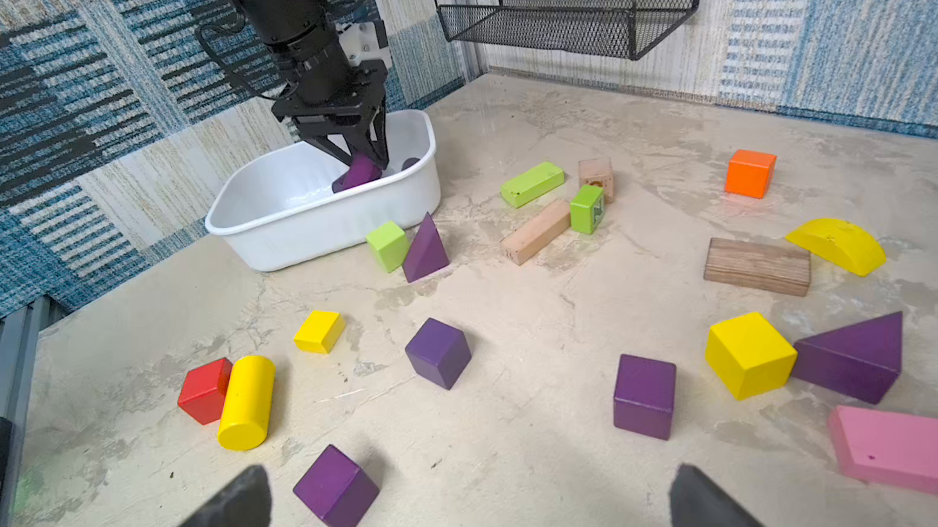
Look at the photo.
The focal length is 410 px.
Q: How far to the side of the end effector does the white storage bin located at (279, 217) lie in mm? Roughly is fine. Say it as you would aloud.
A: One hundred eighty-four millimetres left.
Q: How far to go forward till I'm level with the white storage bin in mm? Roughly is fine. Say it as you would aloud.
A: Two hundred ninety-seven millimetres.
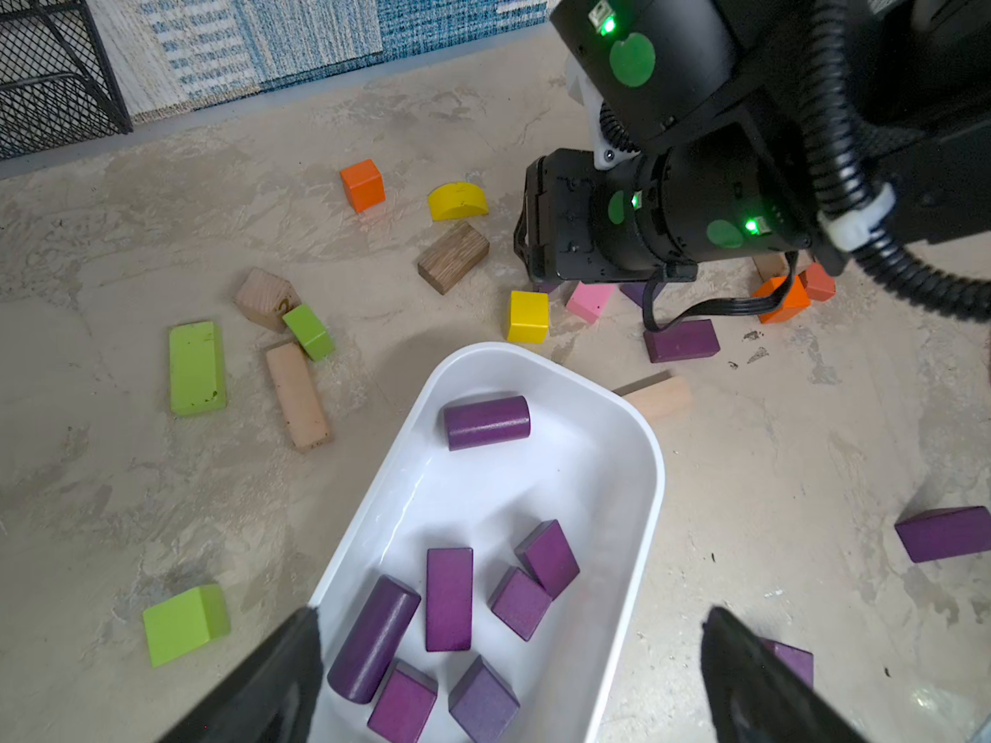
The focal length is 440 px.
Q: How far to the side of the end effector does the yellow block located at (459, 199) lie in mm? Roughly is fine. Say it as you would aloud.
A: Forty-eight millimetres left.
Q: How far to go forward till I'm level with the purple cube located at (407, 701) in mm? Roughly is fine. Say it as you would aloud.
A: Seventy-nine millimetres.
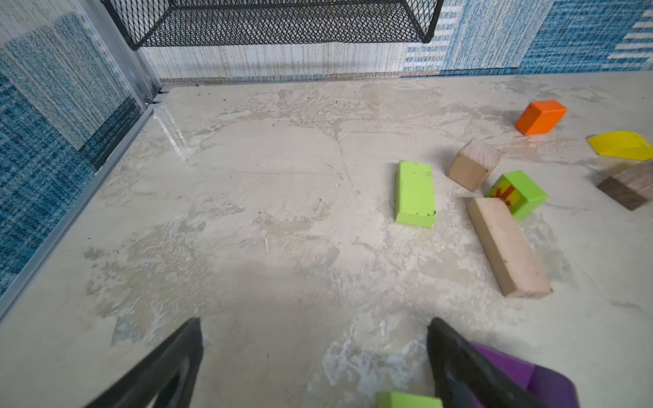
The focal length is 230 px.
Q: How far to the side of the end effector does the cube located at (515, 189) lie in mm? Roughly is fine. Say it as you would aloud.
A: One hundred sixty-one millimetres right.
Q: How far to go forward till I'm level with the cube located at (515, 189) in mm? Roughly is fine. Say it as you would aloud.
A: One hundred five millimetres.
